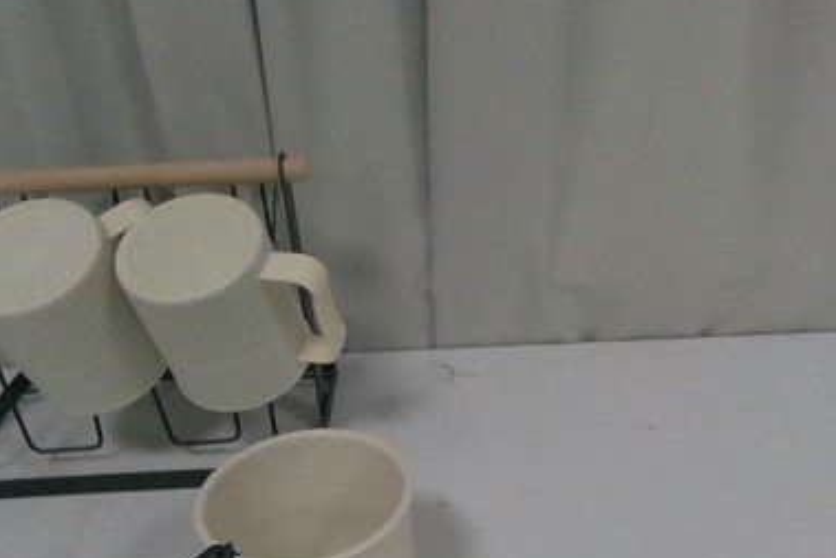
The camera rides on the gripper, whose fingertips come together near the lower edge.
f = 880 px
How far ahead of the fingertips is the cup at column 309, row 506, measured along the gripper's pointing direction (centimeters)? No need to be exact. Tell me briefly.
27 cm from the fingertips.

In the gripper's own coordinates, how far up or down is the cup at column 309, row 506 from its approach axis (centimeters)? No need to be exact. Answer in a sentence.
Move 22 cm down.

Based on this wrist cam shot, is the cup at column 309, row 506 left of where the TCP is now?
yes

